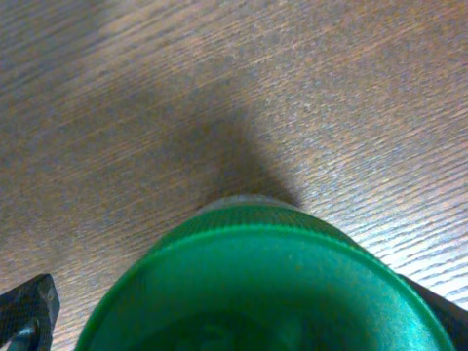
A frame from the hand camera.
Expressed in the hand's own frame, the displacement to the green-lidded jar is 0.2 inches right, 1.3 inches up and 1.3 inches back.
